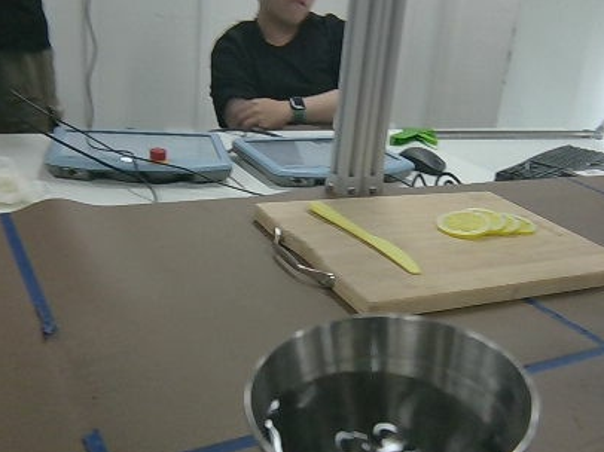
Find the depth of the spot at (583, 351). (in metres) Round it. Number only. 0.56
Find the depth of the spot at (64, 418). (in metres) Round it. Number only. 0.44
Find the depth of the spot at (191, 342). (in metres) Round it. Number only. 0.54
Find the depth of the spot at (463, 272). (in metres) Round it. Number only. 0.65
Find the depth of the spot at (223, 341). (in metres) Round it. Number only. 0.55
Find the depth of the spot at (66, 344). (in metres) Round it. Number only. 0.53
